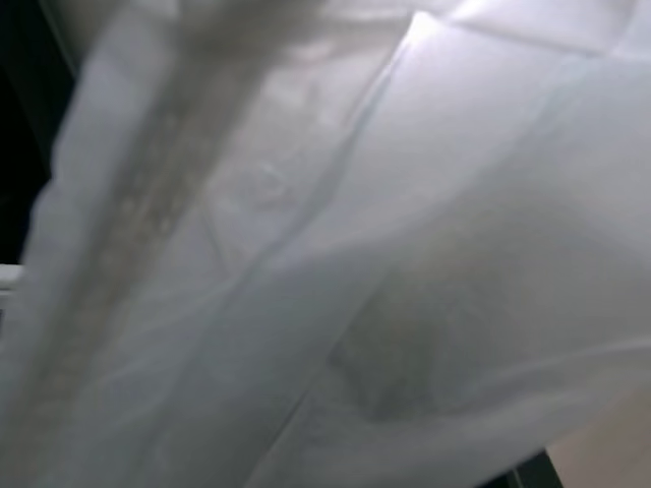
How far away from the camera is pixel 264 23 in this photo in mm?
150

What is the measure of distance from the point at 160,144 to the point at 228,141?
0.027 meters

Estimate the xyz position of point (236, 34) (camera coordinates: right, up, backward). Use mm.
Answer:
(-32, 80, -151)

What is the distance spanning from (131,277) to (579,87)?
17.4 centimetres

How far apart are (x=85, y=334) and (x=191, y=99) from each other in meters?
0.095

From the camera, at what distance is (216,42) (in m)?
0.152

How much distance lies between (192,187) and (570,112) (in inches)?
5.45

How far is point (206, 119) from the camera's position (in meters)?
0.151

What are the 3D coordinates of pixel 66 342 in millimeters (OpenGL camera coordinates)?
(-89, -35, -139)

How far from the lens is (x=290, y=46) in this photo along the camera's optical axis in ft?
0.497

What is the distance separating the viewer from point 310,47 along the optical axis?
151 mm

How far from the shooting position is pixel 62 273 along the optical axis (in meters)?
0.144

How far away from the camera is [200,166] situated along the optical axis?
0.149 meters

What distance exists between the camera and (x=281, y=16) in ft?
0.490

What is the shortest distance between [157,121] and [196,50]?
0.031 meters

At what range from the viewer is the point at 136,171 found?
0.490ft

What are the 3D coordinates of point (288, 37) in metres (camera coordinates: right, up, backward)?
(-0.012, 0.078, -0.151)

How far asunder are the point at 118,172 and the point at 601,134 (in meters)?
0.174
